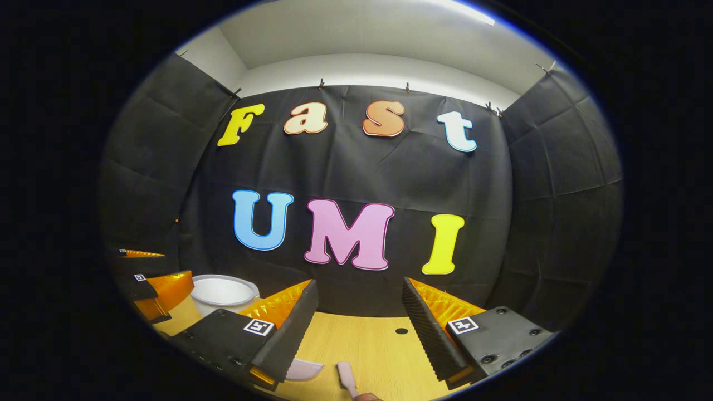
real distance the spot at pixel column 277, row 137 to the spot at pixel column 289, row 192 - 33.0 cm
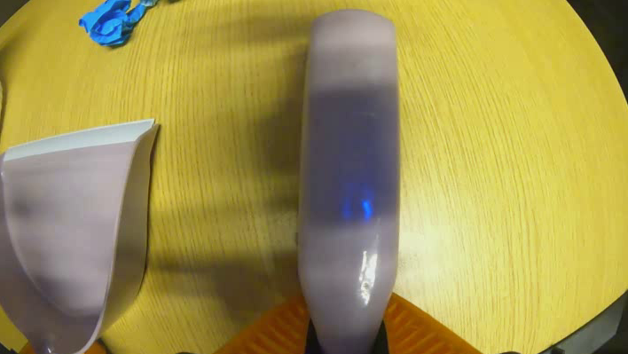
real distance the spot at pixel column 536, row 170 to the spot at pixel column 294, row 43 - 17.2 cm
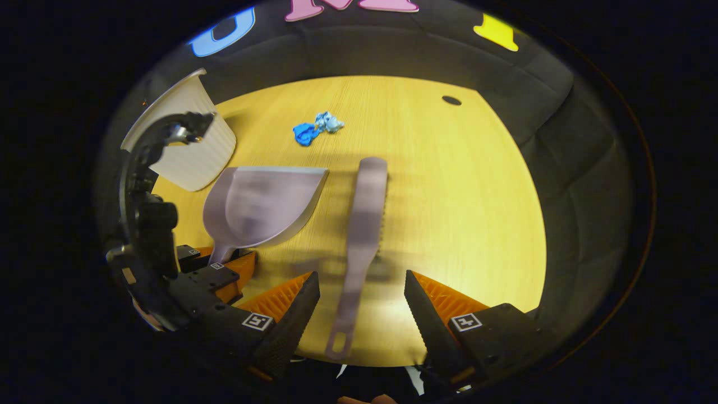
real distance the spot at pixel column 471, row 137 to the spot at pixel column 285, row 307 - 40.1 cm
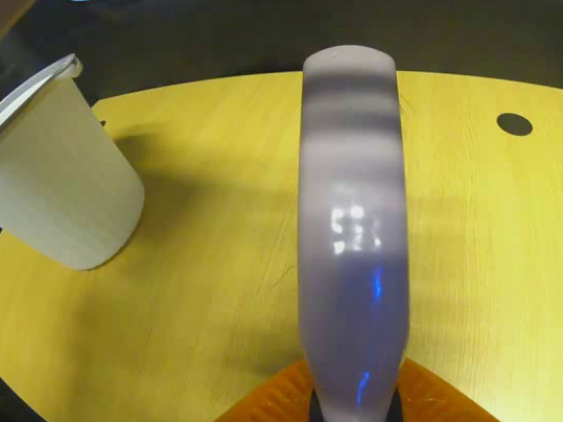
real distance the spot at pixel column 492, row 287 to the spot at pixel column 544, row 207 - 11.4 cm
